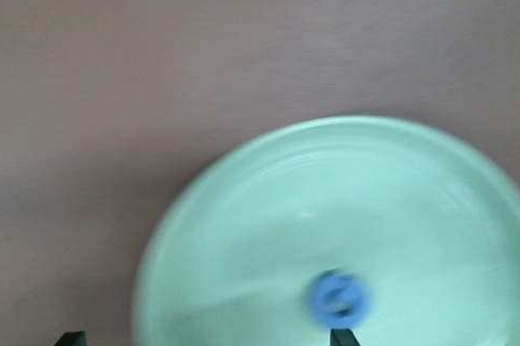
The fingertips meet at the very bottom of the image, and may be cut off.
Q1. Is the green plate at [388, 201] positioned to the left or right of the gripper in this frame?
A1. right

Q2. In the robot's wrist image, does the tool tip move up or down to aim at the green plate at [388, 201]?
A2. up

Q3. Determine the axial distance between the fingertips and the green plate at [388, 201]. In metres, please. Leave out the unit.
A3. 0.051

